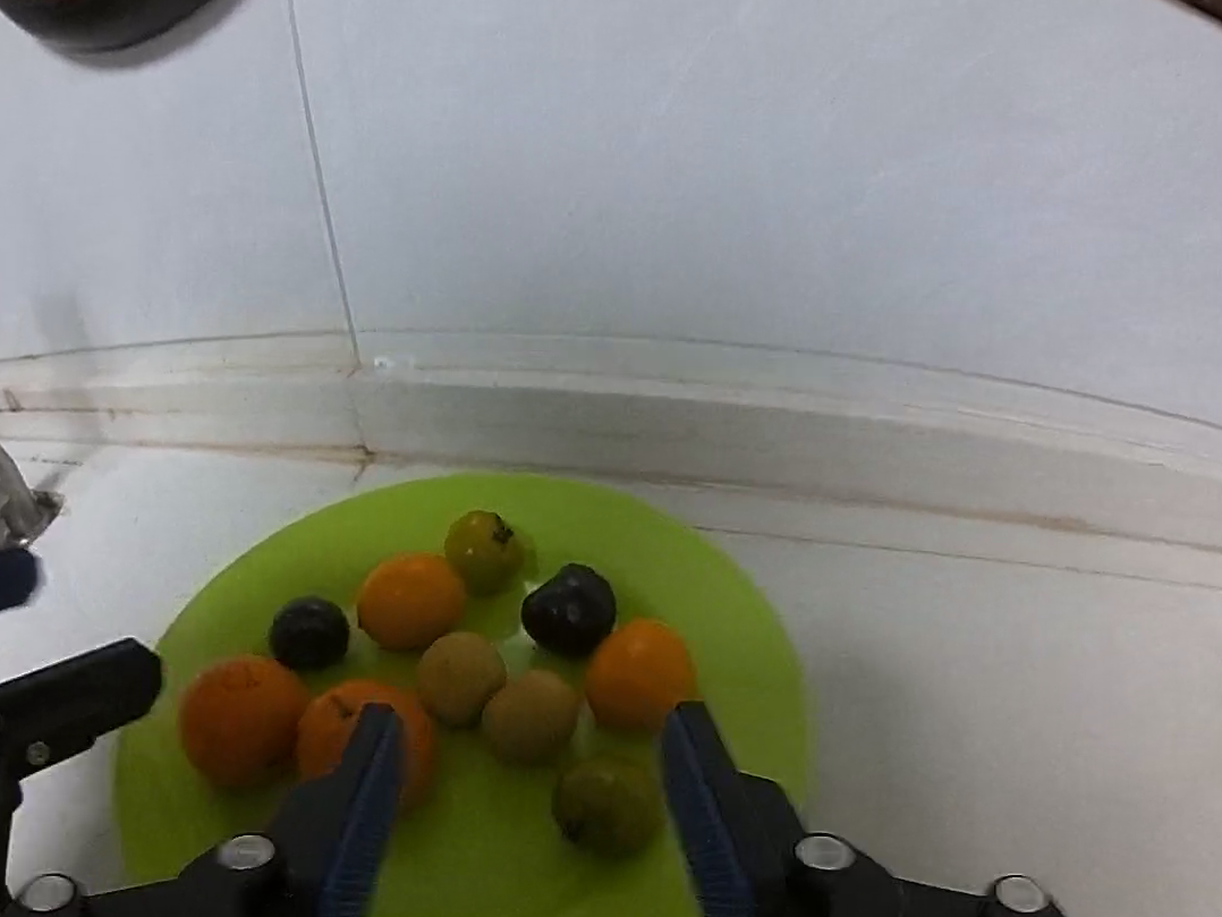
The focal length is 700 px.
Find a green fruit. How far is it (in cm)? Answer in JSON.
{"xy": [605, 804], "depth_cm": 16.4}
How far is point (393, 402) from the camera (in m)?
0.321
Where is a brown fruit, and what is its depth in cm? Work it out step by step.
Location: (532, 716)
Edges: (510, 764), (550, 671)
Span in pixels = sqrt((550 - 510)^2 + (764 - 671)^2) = 101 px
True span: about 2.9 cm
Depth = focal length * true span / span in pixels = 700 * 2.9 / 101 = 20.1 cm
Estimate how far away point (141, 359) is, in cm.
36.1
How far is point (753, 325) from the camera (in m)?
0.265
